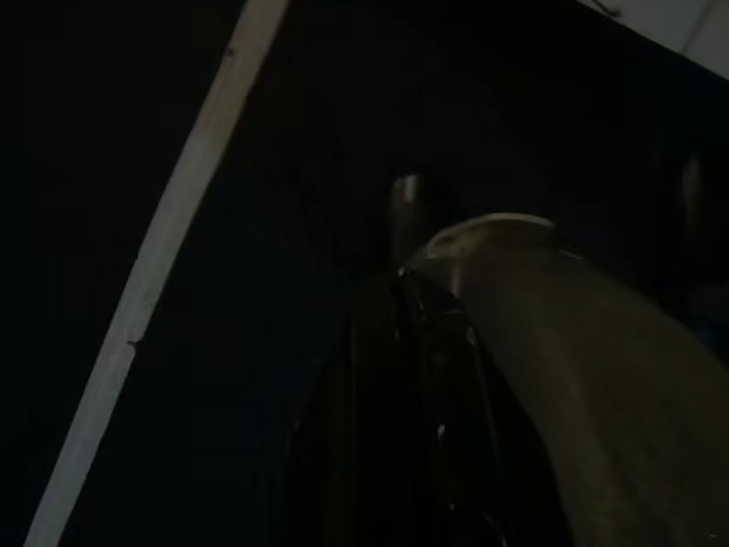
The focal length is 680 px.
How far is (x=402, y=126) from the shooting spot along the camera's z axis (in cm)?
59.5

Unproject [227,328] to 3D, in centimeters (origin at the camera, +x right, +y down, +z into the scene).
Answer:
(-12.7, 5.0, 63.5)

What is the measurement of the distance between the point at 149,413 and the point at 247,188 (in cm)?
23.9

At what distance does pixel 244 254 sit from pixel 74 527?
1.086 feet

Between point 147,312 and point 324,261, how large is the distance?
6.80 inches

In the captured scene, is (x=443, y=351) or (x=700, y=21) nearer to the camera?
(x=443, y=351)

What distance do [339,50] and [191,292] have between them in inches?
10.09

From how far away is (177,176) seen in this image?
1.985ft

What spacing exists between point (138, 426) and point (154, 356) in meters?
0.073

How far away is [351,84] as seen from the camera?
0.584 m

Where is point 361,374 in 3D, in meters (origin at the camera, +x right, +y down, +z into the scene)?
(0.000, 0.012, 0.083)

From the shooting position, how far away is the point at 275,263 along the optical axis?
2.036 ft

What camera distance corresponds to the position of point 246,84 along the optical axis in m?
0.587

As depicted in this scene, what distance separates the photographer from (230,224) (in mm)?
613

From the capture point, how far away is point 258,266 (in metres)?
0.621

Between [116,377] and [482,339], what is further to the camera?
[116,377]

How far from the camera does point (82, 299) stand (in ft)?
2.070

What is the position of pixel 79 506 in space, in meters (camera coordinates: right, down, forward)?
(-0.282, 0.230, 0.679)

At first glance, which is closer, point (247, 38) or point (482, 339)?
point (482, 339)

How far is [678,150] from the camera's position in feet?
1.991
